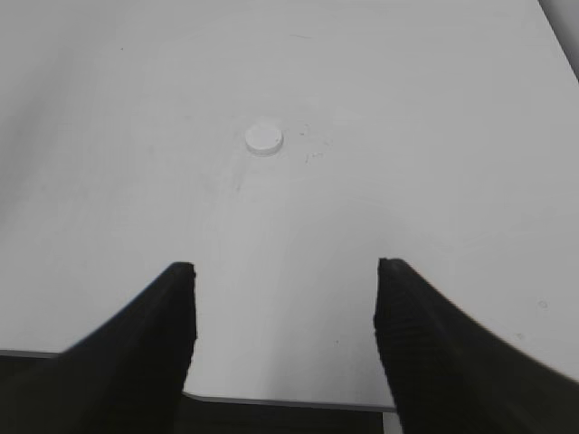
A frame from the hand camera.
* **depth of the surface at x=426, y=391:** 8.6cm
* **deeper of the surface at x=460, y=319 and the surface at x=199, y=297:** the surface at x=199, y=297
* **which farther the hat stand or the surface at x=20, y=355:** not visible
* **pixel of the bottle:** bottle not found
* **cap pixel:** x=263, y=139
